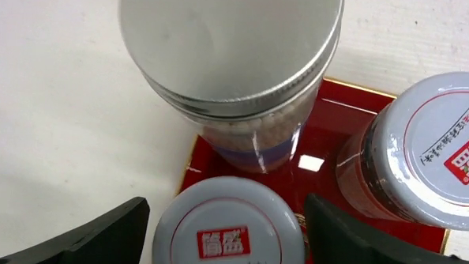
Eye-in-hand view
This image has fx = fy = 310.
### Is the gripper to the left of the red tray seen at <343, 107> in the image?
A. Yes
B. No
A

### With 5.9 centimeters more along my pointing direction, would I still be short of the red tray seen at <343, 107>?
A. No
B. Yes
B

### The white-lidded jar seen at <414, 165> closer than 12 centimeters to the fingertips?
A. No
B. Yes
B

